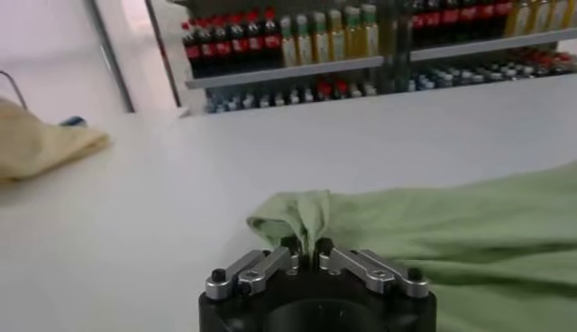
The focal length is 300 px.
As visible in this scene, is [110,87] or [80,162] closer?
[80,162]

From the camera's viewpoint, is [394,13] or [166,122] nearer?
[166,122]

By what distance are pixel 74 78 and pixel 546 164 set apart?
2.385 metres

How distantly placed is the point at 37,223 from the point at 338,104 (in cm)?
48.5

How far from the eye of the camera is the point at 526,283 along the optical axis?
22.2 cm

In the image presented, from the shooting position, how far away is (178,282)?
23.9 cm

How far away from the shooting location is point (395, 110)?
19.83 inches

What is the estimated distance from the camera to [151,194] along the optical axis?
1.199 feet

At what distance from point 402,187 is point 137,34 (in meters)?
2.202

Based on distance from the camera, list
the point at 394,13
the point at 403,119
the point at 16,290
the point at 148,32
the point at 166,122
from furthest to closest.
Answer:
the point at 148,32, the point at 394,13, the point at 166,122, the point at 403,119, the point at 16,290

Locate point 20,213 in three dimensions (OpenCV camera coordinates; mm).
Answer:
(-332, 52, 364)

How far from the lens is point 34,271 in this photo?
27.1 centimetres

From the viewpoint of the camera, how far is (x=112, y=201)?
0.362 m

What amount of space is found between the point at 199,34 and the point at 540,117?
1271 mm

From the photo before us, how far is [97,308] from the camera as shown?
22.6cm

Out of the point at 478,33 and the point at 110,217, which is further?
the point at 478,33

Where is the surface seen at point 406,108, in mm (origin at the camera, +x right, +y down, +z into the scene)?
(201, -106, 506)

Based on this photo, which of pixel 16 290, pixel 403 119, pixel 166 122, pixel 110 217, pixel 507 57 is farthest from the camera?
pixel 507 57

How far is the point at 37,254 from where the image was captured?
291 millimetres

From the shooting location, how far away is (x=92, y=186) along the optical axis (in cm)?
40.4

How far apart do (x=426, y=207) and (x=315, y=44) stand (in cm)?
119.4

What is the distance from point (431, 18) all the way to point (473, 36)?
21.6 centimetres

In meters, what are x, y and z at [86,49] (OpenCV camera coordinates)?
(-1.305, -0.782, 1.895)
